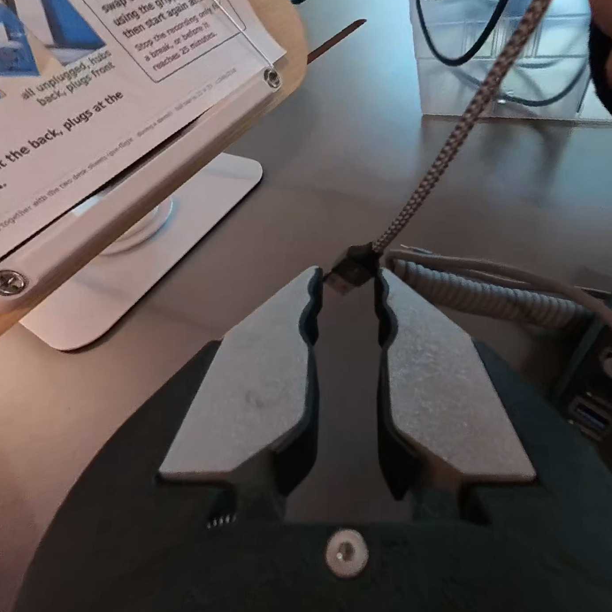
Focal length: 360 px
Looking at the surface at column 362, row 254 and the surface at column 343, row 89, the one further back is the surface at column 343, row 89.
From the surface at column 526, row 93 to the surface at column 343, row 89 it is 8 inches.
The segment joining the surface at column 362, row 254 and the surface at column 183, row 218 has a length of 9 inches.
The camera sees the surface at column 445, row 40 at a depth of 11 inches.
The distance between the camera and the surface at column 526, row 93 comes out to 11 inches.
